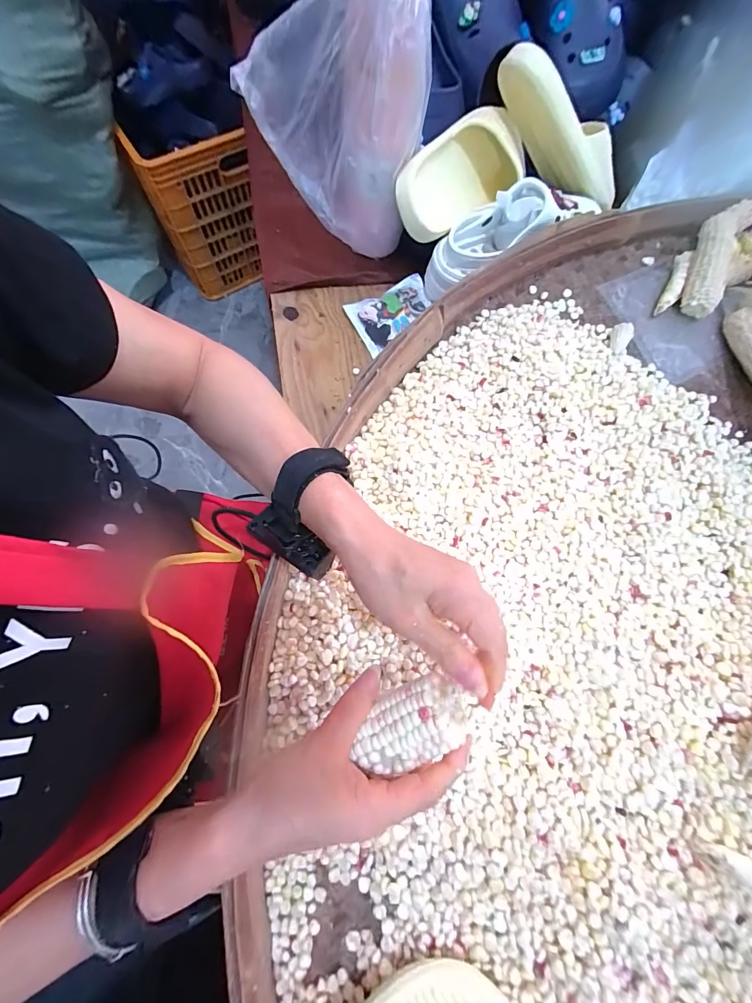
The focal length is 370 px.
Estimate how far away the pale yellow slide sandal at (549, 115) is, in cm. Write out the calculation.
Endpoints: (518, 43), (605, 210)
True span ≈ 24.0 cm
Span in the image = √((605 - 518)² + (210 - 43)²) = 188 px
Depth = focal length · true span / span in the image = 370 · 24.0 / 188 = 47.2 cm
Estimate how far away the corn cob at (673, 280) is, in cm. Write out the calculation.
Endpoints: (687, 251), (661, 314)
True span ≈ 8.5 cm
Span in the image = √((687 - 661)² + (314 - 251)²) = 68 px
Depth = focal length · true span / span in the image = 370 · 8.5 / 68 = 46.2 cm
